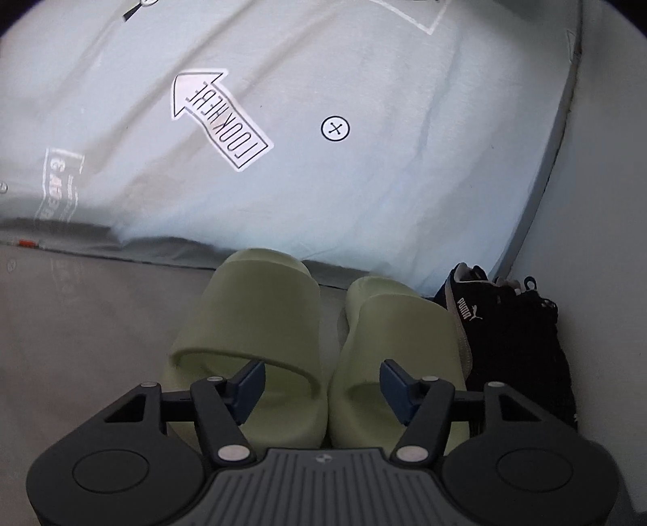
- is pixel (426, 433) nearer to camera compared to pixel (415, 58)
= Yes
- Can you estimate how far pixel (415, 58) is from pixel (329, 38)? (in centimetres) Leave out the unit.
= 9.6
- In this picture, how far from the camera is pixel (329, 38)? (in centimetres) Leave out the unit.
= 23.3
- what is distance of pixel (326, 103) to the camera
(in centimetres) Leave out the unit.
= 27.6
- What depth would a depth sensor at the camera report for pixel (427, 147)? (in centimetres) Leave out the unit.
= 30.8
